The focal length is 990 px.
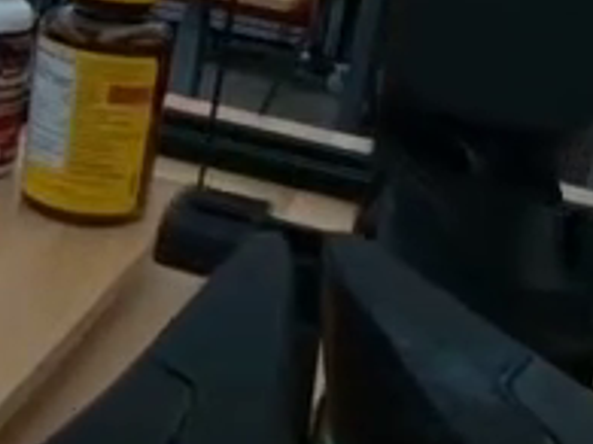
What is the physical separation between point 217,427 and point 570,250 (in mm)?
222

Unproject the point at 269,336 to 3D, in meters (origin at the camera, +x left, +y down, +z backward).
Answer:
(0.002, 0.009, -0.081)

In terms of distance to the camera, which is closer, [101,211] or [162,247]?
[162,247]

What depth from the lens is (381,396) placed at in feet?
0.275

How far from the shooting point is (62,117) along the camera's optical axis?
0.497 metres

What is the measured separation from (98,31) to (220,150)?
32.1 cm

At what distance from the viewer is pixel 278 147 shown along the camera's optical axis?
831 mm

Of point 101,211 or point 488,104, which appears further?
point 101,211

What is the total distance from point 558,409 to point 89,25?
0.449 metres

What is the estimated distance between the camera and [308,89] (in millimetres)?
3450

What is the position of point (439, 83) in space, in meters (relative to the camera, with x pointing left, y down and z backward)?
(-0.034, -0.033, -0.237)

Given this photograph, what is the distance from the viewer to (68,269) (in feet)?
1.552

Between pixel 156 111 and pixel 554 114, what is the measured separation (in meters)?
0.316

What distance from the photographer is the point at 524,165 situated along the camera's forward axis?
26.0 centimetres

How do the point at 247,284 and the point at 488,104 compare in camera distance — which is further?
the point at 488,104

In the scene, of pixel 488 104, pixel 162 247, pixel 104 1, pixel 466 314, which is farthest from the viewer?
pixel 104 1

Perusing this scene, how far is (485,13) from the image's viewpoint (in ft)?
0.765

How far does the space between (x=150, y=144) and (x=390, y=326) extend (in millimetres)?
449

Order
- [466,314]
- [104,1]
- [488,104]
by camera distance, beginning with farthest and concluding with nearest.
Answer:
[104,1] → [488,104] → [466,314]

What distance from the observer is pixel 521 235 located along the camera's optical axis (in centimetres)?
26.6

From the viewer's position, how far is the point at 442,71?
0.775 ft

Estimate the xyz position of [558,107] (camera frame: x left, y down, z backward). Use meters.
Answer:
(-0.061, -0.027, -0.234)

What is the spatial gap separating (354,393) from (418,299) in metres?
0.011
